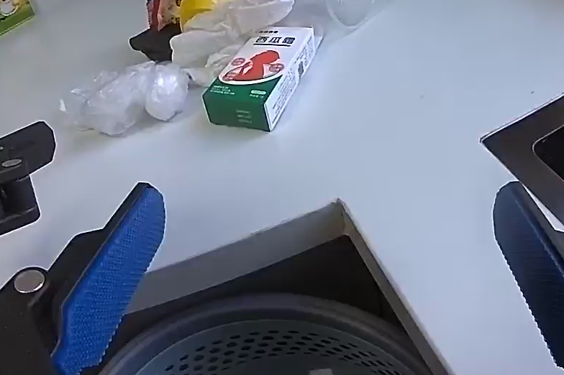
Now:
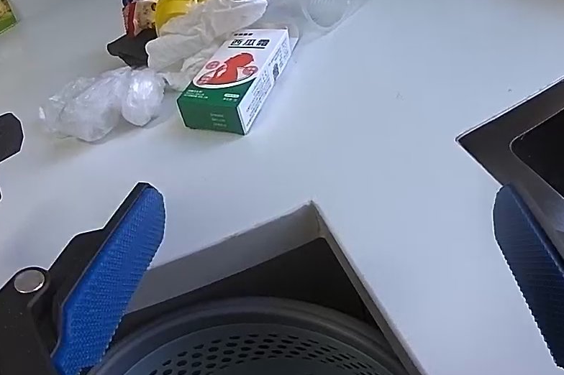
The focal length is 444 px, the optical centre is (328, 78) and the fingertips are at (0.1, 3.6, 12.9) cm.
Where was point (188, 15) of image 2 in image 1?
[214, 11]
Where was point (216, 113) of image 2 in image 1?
[242, 110]
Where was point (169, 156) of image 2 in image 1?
[193, 151]
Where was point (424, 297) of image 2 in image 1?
[449, 294]
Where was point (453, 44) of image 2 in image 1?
[476, 47]
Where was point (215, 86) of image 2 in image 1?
[241, 83]
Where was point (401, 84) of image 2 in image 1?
[424, 85]
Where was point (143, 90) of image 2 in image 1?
[168, 85]
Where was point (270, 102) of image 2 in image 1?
[295, 99]
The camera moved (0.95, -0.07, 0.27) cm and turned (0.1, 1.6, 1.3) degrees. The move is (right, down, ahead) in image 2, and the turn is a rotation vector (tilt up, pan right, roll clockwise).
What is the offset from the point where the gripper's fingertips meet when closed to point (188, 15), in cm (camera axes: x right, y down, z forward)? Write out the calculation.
Match in image 1: (214, 11)
Lens distortion: too large to triangulate
Estimated depth ≈ 33.7 cm
Right of the camera ≈ -11.1 cm
Down from the camera ≈ -5.0 cm
Offset = (right, down, depth) − fingertips = (-11.1, -5.0, 33.7) − (0.1, 3.6, 12.9) = (-11.2, -8.6, 20.8) cm
Would closing now pinch that exact spot? no
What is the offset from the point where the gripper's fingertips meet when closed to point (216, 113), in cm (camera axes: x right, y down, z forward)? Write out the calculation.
Match in image 1: (242, 110)
Lens distortion: too large to triangulate
Estimated depth ≈ 29.8 cm
Right of the camera ≈ -7.7 cm
Down from the camera ≈ 2.4 cm
Offset = (right, down, depth) − fingertips = (-7.7, 2.4, 29.8) − (0.1, 3.6, 12.9) = (-7.8, -1.2, 16.9) cm
Would closing now pinch that exact spot? no
